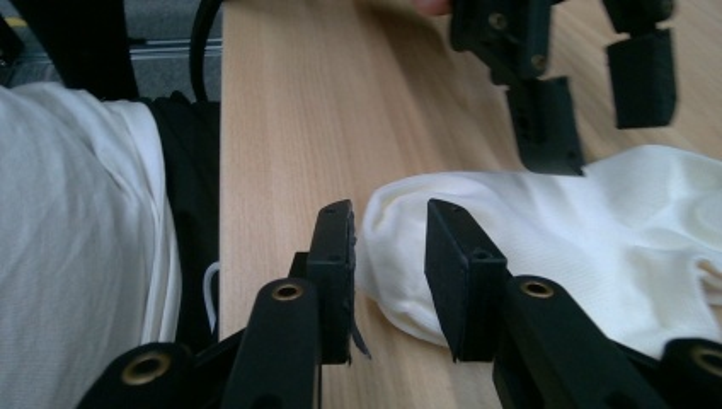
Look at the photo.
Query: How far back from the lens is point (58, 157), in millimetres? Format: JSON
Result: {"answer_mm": 162}
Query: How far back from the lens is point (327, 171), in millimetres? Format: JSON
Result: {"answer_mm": 168}
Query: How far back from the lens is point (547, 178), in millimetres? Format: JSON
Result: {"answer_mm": 165}
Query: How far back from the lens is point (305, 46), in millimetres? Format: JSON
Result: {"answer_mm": 216}
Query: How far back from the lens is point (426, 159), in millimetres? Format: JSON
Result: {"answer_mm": 176}
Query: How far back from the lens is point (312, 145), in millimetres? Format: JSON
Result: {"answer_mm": 176}
